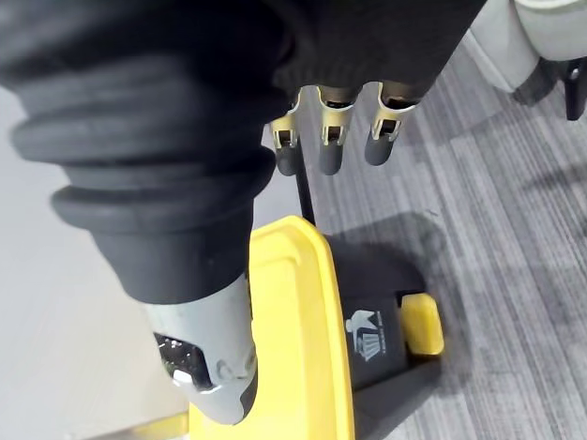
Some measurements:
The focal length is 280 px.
camera-to-pixel <489, 228> distance	57.3cm
camera-to-pixel <8, 383> distance	35.0cm
camera-to-pixel <512, 145> distance	57.3cm
camera-to-pixel <488, 18> distance	30.3cm
camera-to-pixel <391, 53> distance	6.5cm
camera-to-pixel <468, 235> distance	59.7cm
pixel <300, 353> z-depth	31.4cm
pixel <488, 18> distance from pixel <489, 228>	40.0cm
